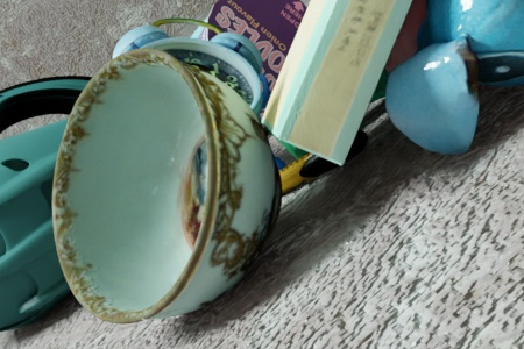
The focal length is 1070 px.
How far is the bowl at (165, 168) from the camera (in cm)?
64.0
